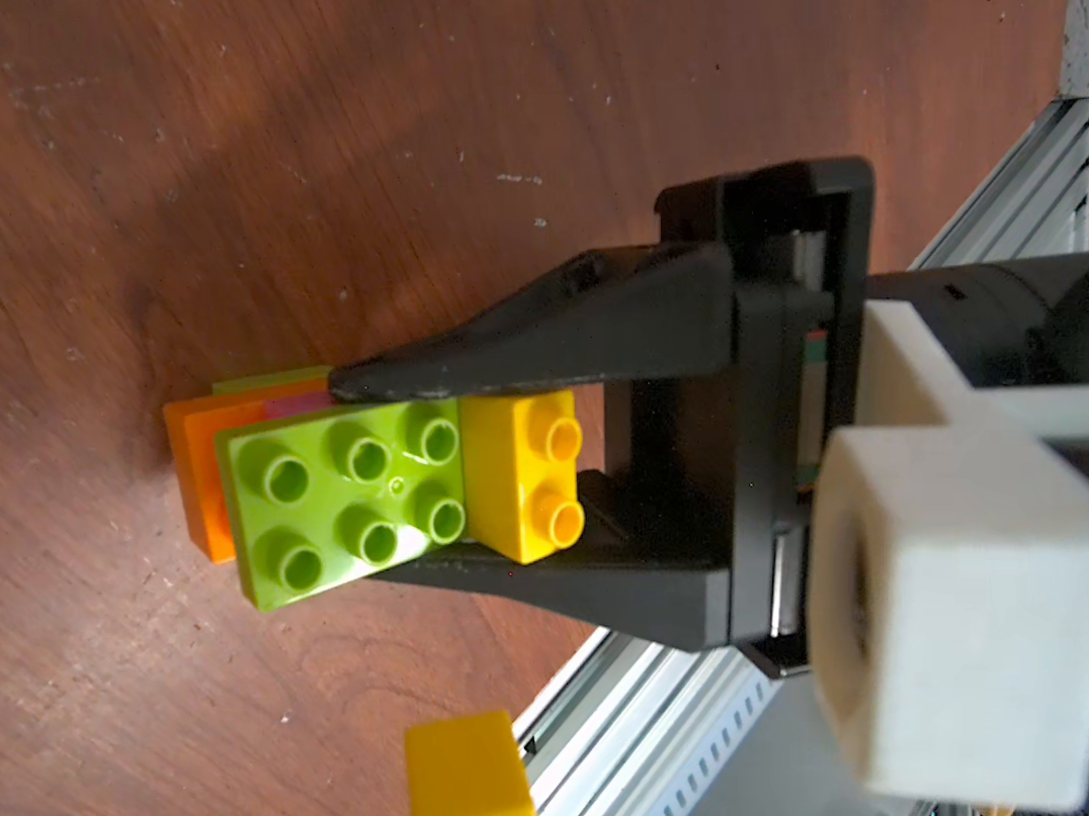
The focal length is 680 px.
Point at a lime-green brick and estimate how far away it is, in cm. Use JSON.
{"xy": [346, 501], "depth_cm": 13.9}
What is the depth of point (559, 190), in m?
0.23
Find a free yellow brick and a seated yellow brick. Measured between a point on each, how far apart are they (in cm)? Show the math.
Free yellow brick: pixel (472, 790), depth ≈ 8.4 cm
Seated yellow brick: pixel (525, 480), depth ≈ 14.0 cm
Offset across the image ≈ 3.8 cm
Depth offset = 14.0 − 8.4 = 5.6 cm
Straight-line distance = √(offset across the image² + depth offset²) = √(3.8² + 5.6²) = 6.8 cm
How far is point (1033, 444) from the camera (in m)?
0.08
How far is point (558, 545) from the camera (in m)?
0.14
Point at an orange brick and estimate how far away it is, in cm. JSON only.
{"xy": [199, 484], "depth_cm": 15.4}
